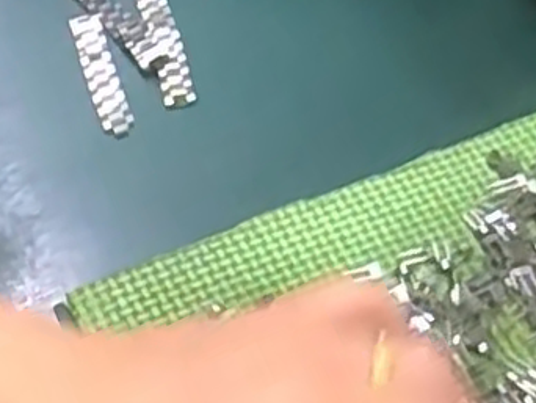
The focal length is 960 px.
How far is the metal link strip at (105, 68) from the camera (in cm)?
39.0
